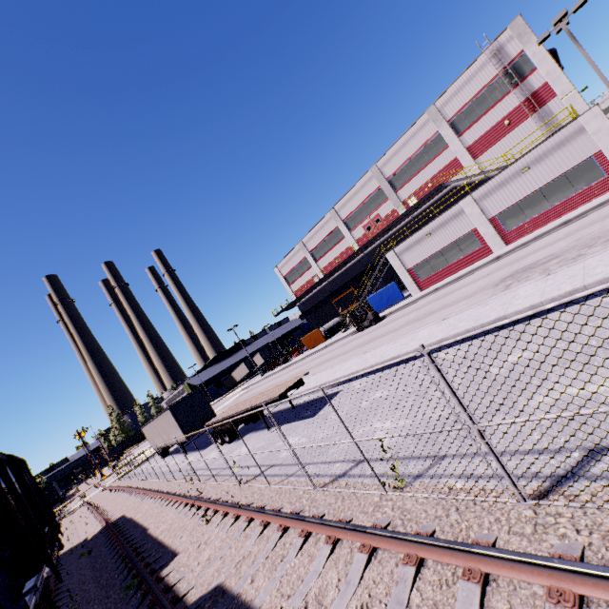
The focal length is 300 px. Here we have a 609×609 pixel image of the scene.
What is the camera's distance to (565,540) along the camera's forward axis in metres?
2.86

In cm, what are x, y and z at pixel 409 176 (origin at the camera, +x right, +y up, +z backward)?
(1183, 1440, -3425)

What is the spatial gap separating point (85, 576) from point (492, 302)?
57.0ft

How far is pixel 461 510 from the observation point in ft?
12.8

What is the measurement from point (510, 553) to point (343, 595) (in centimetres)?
212

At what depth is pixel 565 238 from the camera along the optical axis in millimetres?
15430

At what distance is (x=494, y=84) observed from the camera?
88.5 ft

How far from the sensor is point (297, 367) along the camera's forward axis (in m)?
34.4

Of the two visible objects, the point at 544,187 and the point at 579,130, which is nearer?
the point at 579,130

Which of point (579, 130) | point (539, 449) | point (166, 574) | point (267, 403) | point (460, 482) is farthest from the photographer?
point (579, 130)

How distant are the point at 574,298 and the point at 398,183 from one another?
36.6 meters

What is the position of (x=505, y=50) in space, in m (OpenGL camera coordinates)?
(16.99, 21.41, -25.70)

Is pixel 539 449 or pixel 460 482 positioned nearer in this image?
pixel 539 449

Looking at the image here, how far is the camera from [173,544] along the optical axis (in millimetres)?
8250

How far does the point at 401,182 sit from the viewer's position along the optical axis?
35062 millimetres

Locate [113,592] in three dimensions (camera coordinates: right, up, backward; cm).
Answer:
(-492, -742, -785)

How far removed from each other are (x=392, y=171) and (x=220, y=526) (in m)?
36.6

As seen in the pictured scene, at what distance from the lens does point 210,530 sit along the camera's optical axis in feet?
25.3

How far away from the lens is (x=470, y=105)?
2856 cm

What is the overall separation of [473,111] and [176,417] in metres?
36.9

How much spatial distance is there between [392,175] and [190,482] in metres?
35.0

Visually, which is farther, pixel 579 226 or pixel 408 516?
pixel 579 226

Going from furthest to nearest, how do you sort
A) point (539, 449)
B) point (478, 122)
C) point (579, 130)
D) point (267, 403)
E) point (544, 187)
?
point (478, 122), point (544, 187), point (579, 130), point (267, 403), point (539, 449)
